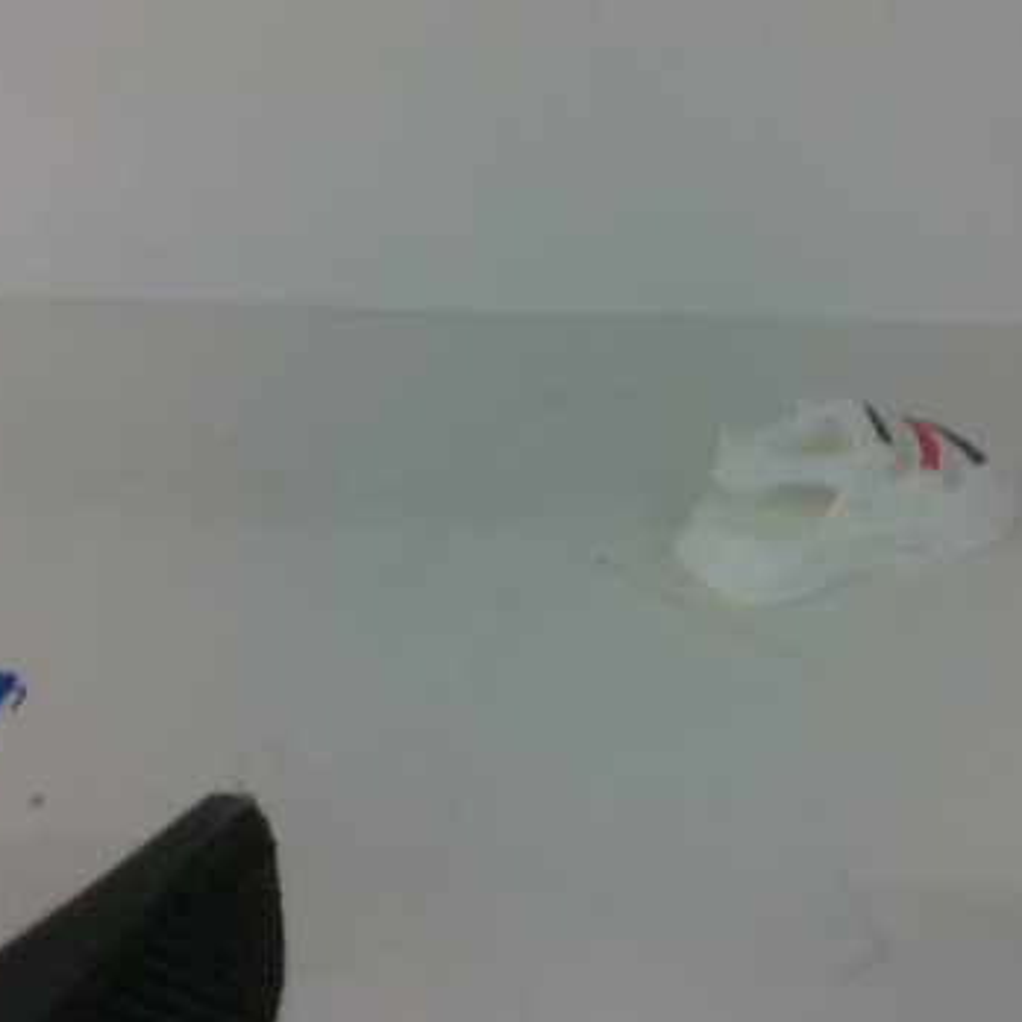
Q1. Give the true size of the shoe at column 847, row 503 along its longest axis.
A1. 10.7 centimetres

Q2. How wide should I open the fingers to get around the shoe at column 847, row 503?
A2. 6.0 centimetres

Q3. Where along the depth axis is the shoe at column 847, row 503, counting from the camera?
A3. 43.2 centimetres

